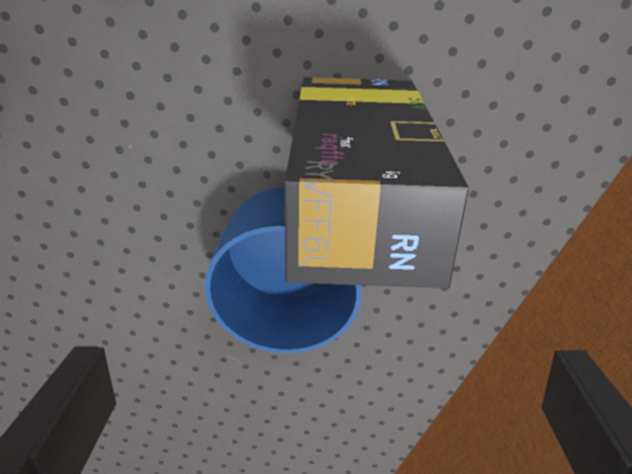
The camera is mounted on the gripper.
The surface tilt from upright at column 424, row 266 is 90°.
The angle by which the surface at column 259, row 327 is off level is 88°.
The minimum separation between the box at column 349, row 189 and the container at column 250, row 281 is 2.7 centimeters.
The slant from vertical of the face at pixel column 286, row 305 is 5°.
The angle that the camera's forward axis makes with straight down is 31°.
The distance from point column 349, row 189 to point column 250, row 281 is 21.4 centimeters.
